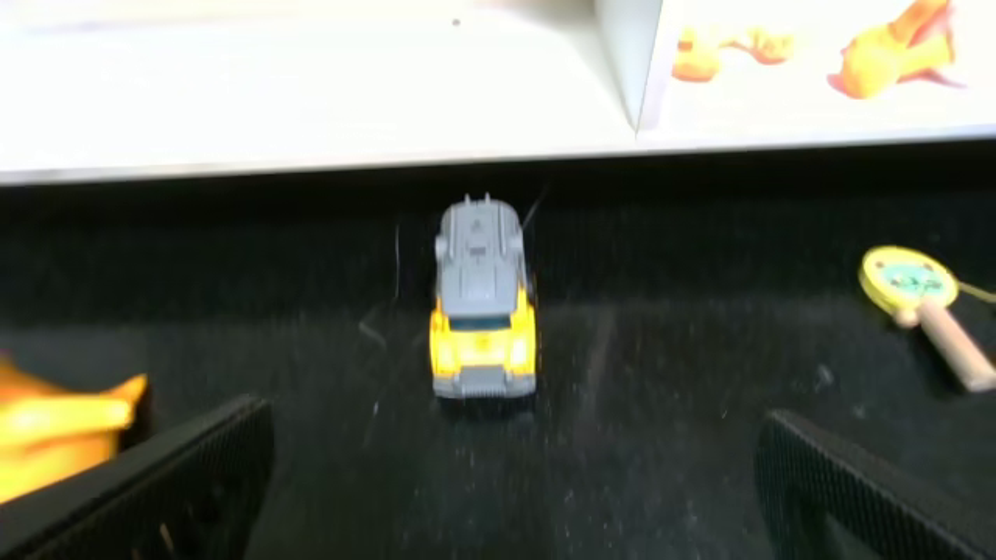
If we cropped this photo down to only its left half, would the orange duck toy near (x=59, y=425) still be in it?
yes

Viewing this photo on a small screen that starts at the top and scrolls down, which of the orange duck toy near (x=59, y=425) or the toy truck near (x=483, y=324) comes into view first?
the toy truck

Measuring distance in pixels from the image's bottom edge, which of the toy truck near (x=483, y=324) or the orange duck toy near (x=59, y=425) is farther?
the toy truck

If the box drawn around the orange duck toy near (x=59, y=425) is expanded until it covers the toy truck near (x=483, y=324) too, which vertical edge of the box stays where it was, the right or left one?
left

